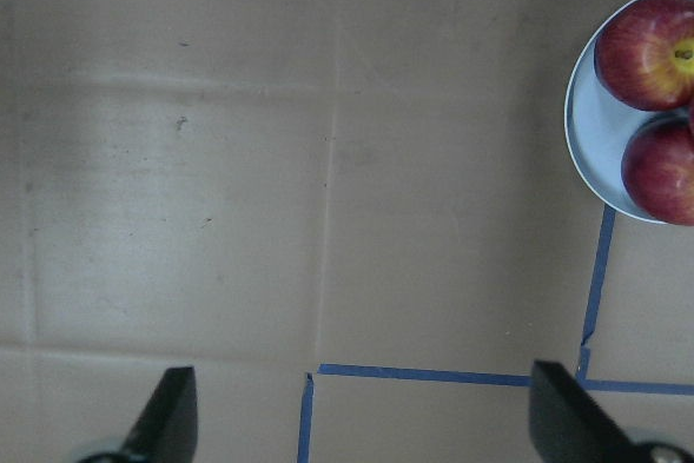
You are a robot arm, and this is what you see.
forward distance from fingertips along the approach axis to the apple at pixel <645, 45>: 20.6 cm
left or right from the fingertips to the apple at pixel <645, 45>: Right
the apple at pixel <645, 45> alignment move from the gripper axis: Right by 19.6 cm, up by 12.5 cm
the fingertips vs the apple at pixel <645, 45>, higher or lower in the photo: Lower
